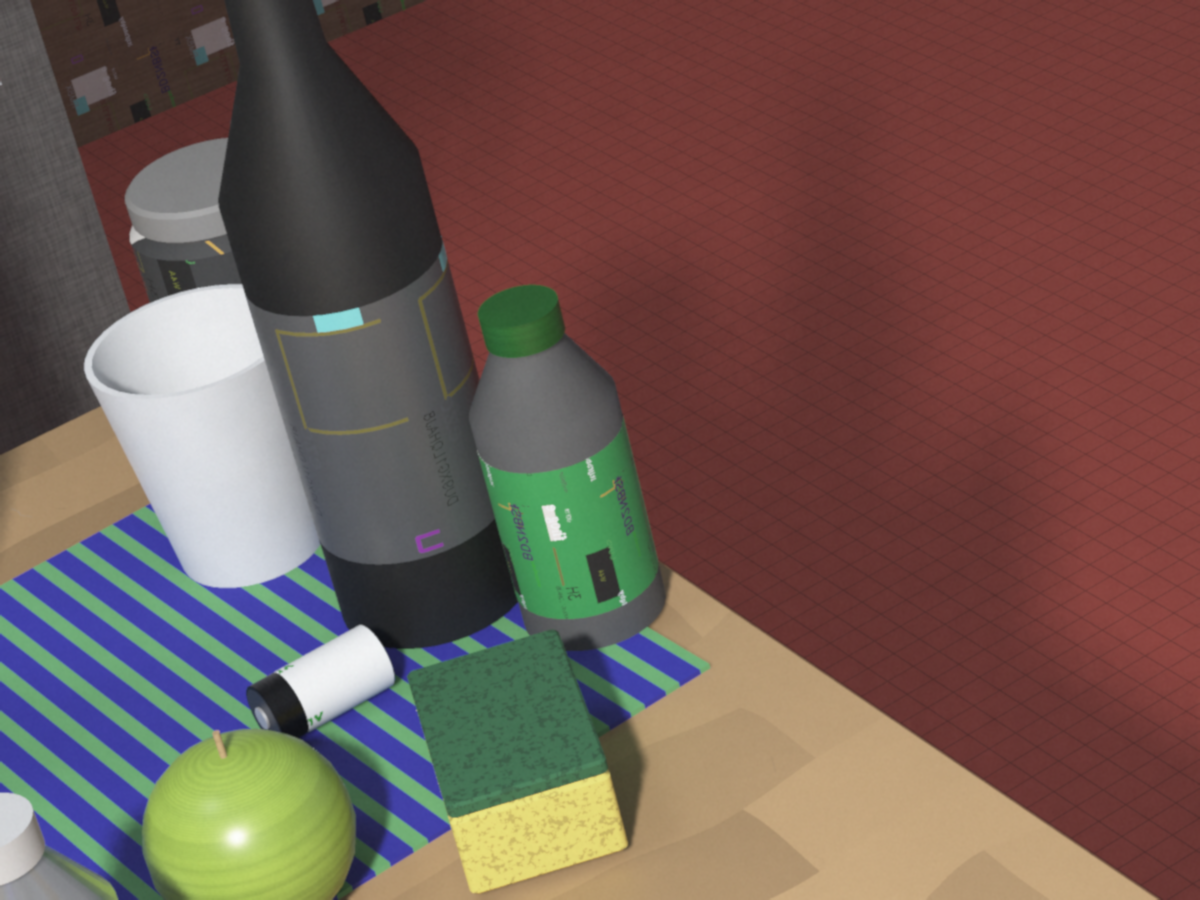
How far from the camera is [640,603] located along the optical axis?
1310 millimetres

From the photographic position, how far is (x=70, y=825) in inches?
50.62

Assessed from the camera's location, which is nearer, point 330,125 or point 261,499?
point 330,125

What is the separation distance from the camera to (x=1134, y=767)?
2649mm

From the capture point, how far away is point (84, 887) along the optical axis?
107.4cm

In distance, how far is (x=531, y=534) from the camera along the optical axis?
1.288 metres

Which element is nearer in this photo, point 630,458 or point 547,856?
point 547,856

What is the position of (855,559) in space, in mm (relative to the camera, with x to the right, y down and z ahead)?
(218, 93, 2967)

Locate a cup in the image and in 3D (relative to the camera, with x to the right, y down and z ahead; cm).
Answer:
(205, 435), at (-15.3, -0.6, 135.2)

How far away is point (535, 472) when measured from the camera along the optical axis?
4.169 ft

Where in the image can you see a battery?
(321,684)

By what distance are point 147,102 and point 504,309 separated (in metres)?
2.839

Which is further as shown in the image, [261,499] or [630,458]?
[261,499]

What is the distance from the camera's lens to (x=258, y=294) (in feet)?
4.165

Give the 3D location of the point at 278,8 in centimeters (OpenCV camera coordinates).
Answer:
(-11.3, -15.5, 122.2)

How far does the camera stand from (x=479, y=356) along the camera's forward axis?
133.99 inches

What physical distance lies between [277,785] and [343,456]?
0.540ft

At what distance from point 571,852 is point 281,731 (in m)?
0.144

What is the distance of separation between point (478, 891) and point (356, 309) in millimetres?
217
